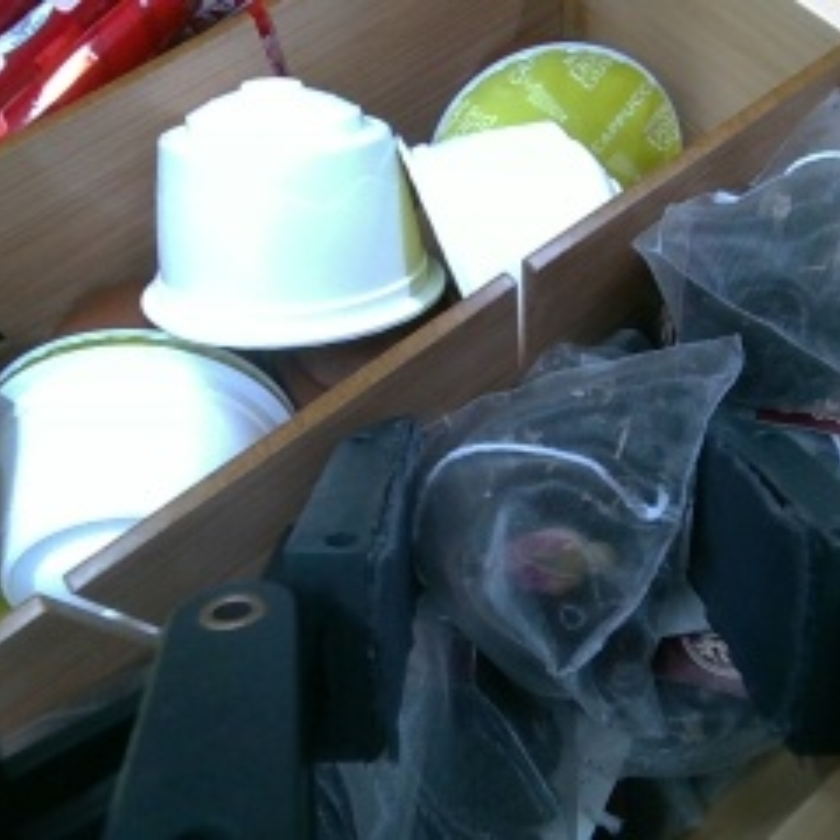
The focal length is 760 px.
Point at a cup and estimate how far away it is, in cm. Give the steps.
Position in the image: (299, 267)
Opposite edges: (294, 78), (294, 344)
Apparent size = 344 - 78 = 266 px
Real size ≈ 4.3 cm
Distance = focal length * real size / apparent size = 760 * 4.3 / 266 = 12.3 cm
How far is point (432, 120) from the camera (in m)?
0.161
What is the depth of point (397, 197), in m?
0.124
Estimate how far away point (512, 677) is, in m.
0.095
